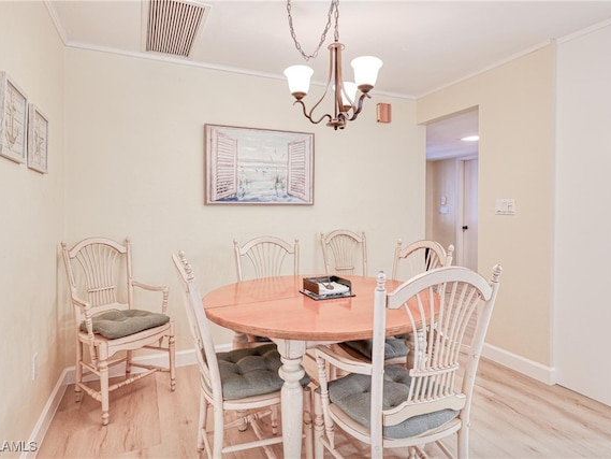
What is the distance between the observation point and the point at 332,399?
1499mm

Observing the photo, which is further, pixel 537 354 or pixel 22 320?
pixel 537 354

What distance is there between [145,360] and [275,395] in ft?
5.53

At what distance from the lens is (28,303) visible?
1847 mm

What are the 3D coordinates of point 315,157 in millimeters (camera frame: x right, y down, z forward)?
(85, -632, 3424)

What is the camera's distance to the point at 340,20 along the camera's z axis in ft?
7.68

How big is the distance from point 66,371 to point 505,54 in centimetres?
381

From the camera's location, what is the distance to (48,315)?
228cm

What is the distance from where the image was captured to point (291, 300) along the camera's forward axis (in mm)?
1898

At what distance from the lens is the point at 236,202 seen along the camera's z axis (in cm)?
312

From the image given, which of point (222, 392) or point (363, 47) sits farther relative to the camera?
point (363, 47)

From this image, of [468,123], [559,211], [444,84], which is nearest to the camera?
[559,211]

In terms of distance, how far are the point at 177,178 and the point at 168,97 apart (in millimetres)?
606

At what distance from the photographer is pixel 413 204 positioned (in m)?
3.88

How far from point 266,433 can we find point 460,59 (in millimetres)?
2877

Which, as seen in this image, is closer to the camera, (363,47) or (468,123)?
(363,47)

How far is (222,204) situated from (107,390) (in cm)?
149

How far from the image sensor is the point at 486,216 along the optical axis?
3.16 metres

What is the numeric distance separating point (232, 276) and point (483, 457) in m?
2.06

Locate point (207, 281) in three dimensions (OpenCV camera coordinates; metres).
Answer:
(-0.77, 0.41, 3.07)

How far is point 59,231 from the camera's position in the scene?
8.29ft

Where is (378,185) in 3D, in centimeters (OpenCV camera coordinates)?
(69, -42, 370)

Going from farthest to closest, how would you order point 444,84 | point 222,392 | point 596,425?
point 444,84
point 596,425
point 222,392
